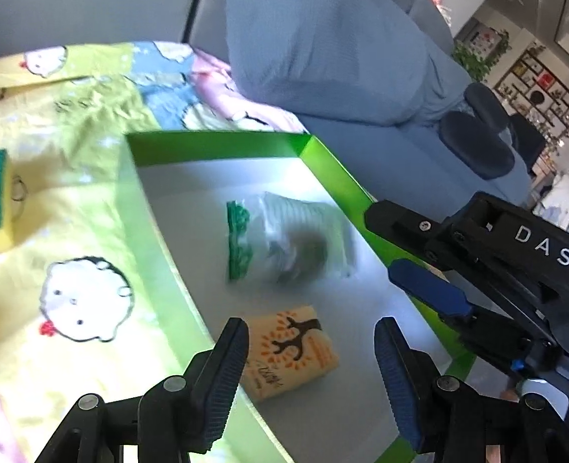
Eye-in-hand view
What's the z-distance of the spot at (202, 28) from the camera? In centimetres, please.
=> 47.9 cm
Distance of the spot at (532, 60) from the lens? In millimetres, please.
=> 2679 mm
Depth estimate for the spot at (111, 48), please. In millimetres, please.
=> 363 mm
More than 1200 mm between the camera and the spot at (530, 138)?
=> Yep
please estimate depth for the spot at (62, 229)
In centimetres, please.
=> 20.1 cm
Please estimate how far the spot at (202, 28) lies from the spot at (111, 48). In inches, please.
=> 7.5 in
